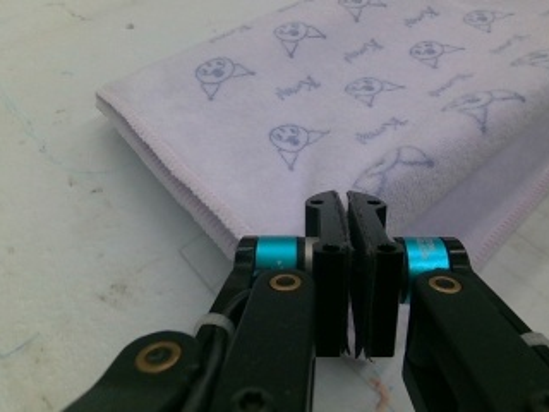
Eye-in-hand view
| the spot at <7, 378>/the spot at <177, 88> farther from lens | the spot at <177, 88> |
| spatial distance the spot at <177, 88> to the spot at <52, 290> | 114 millimeters |
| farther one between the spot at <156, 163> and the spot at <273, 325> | the spot at <156, 163> |
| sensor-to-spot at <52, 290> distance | 155 millimeters |
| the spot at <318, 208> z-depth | 103 millimeters |
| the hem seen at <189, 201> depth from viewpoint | 152 millimeters |
